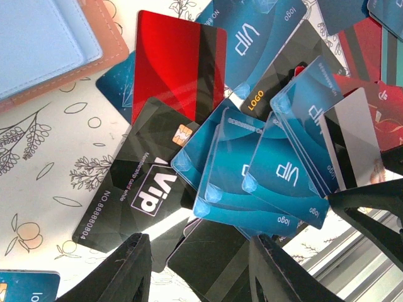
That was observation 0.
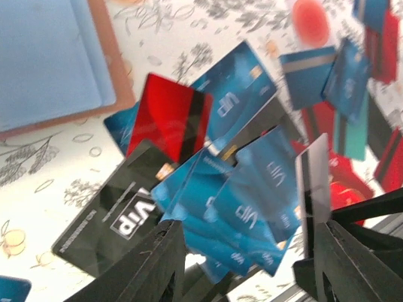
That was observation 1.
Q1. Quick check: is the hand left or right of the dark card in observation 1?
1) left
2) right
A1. 2)

